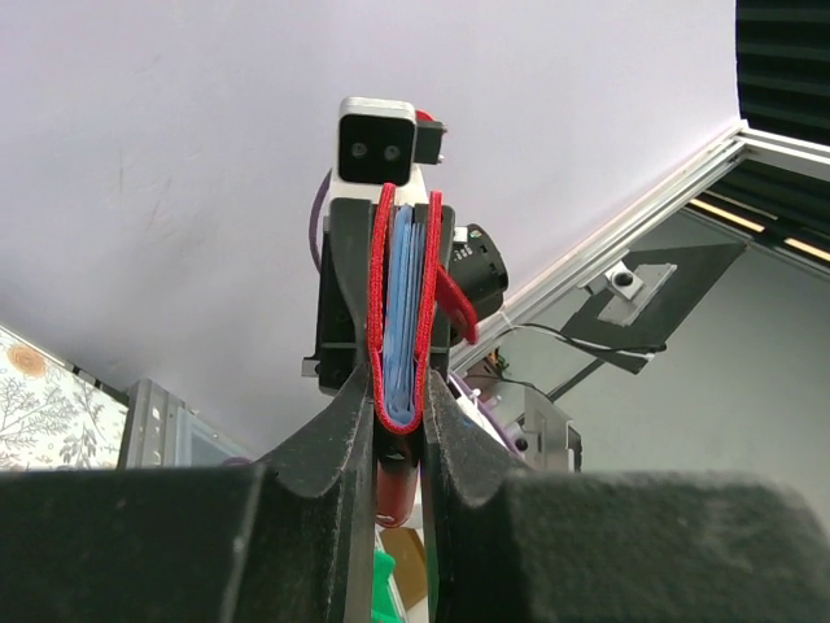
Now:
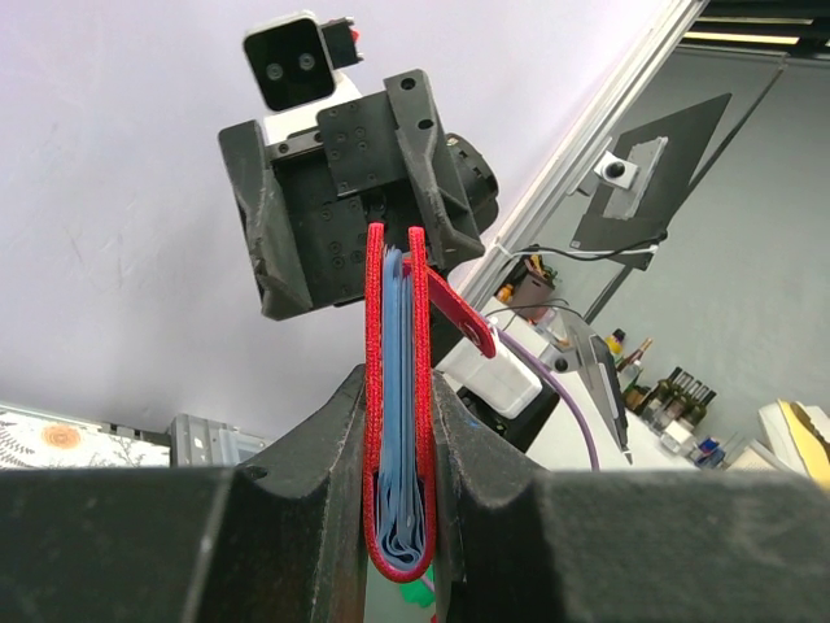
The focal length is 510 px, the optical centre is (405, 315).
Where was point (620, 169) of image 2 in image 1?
[628, 280]
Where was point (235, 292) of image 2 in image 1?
[252, 274]
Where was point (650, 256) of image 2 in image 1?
[644, 362]
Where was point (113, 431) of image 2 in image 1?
[75, 373]
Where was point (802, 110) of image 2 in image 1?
[754, 289]
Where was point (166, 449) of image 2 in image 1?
[124, 409]
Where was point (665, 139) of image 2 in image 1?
[675, 266]
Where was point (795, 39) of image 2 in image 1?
[761, 228]
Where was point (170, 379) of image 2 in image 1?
[152, 339]
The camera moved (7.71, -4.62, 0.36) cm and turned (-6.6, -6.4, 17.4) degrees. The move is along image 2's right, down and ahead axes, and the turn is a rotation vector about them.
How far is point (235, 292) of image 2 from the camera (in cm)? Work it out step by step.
In image 1: (252, 274)
Lens distortion: small
With the camera's turn undone = (252, 274) rotated by (6.6, 6.4, -17.4) degrees = (296, 256)
Parallax in x = 296 - 235 = 61 px
Pixels from centre = 296 - 405 = -109 px
Depth = (focal length · move right - pixels from centre · move ahead) / parallax = (510 · 7.71 - (-109) · 0.36) / 61 = (3932.1 - (-39.24)) / 61 = 3971.34 / 61 = 65.1 cm
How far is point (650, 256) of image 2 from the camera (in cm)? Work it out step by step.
In image 1: (644, 362)
Lens distortion: small
With the camera's turn undone = (644, 362) rotated by (6.6, 6.4, -17.4) degrees = (712, 218)
Parallax in x = 712 - 650 = 62 px
Pixels from centre = 712 - 405 = 307 px
Depth = (focal length · move right - pixels from centre · move ahead) / parallax = (510 · 7.71 - 307 · 0.36) / 62 = (3932.1 - 110.52) / 62 = 3821.58 / 62 = 61.6 cm
